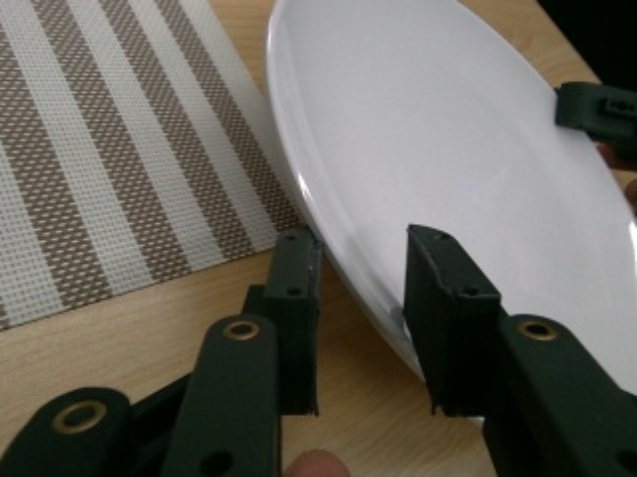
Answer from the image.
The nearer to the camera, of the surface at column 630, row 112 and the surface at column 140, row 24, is the surface at column 140, row 24.
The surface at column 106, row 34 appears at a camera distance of 15.3 cm.
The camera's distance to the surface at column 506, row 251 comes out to 19.0 cm.
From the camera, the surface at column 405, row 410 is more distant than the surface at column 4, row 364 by 4.7 cm.
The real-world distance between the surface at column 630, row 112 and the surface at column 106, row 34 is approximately 24.3 cm.
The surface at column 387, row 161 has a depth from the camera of 16.8 cm.
